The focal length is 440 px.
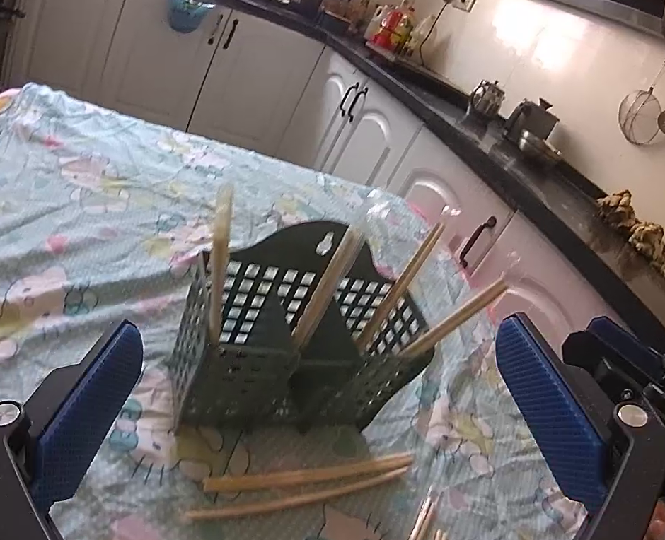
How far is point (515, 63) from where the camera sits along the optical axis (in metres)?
1.436

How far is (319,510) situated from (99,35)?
167.7 cm

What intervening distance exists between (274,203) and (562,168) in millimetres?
1027

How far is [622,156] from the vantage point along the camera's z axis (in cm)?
104.7

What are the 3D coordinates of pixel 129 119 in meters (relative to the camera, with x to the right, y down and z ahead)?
(-0.329, -0.236, 0.621)

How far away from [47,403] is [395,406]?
386 mm

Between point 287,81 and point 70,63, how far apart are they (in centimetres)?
90.0

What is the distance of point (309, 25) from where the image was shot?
5.031 feet

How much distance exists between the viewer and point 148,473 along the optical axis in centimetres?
26.0

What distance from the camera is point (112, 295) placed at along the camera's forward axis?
360mm

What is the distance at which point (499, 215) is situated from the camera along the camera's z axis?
0.791m

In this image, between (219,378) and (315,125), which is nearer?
(219,378)

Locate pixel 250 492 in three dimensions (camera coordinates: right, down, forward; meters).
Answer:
(-0.057, 0.166, 0.288)

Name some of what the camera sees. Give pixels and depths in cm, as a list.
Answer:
- light blue cartoon-print cloth [31,216]: 37.0 cm
- dark green slotted utensil holder [296,350]: 27.8 cm

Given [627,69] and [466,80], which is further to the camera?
[466,80]

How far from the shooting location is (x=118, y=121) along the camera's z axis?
0.596 m

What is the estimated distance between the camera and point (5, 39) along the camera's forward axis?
43.72 inches

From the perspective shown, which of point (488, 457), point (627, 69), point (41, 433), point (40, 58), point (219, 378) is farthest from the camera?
point (40, 58)
